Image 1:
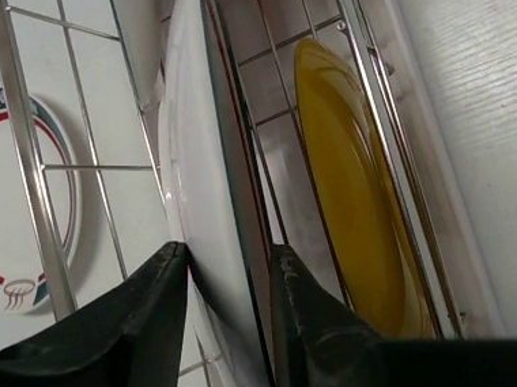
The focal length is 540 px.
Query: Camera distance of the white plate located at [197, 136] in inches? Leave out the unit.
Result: 5.6
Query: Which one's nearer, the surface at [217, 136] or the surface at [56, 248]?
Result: surface at [217, 136]
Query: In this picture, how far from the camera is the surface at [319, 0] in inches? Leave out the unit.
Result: 13.2
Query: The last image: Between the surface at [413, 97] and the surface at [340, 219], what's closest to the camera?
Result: surface at [340, 219]
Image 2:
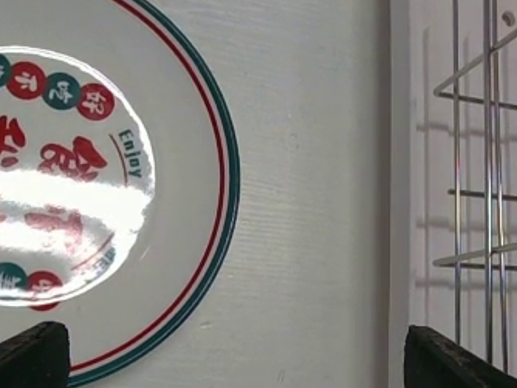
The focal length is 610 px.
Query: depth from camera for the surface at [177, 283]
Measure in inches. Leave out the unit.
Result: 11.2
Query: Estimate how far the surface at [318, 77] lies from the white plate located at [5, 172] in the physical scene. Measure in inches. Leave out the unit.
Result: 6.9
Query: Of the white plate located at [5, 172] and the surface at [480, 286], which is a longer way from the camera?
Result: surface at [480, 286]
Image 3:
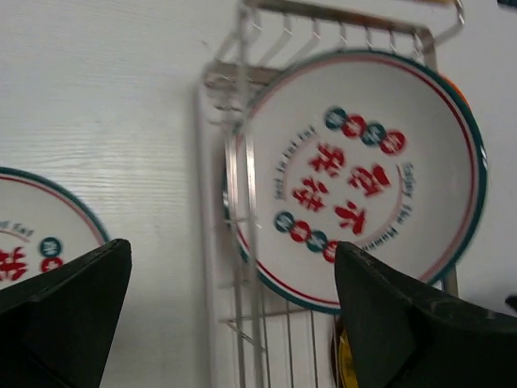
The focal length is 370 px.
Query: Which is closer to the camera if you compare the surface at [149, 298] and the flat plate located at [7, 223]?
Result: flat plate located at [7, 223]
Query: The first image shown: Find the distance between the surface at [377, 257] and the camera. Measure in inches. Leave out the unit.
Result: 6.7
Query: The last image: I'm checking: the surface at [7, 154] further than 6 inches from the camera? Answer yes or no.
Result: Yes.
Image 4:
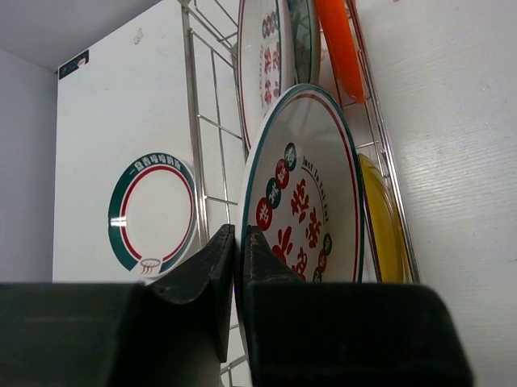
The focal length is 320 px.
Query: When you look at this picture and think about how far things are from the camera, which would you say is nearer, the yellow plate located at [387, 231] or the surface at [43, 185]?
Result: yellow plate located at [387, 231]
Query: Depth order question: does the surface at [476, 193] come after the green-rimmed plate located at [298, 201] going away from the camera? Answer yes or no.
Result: Yes.
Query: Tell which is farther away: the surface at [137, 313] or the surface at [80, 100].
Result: surface at [80, 100]
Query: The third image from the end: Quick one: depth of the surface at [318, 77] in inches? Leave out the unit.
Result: 14.0
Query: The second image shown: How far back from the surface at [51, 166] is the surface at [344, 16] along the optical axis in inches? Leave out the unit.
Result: 3.1
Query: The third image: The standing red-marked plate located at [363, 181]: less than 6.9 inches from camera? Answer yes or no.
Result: No.
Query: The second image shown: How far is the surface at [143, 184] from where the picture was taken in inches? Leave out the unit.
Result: 11.7
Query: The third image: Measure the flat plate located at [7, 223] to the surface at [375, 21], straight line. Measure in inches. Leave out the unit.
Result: 13.3
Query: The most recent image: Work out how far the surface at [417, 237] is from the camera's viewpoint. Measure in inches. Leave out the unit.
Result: 13.3
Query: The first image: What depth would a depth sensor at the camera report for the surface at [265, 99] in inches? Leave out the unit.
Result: 13.9
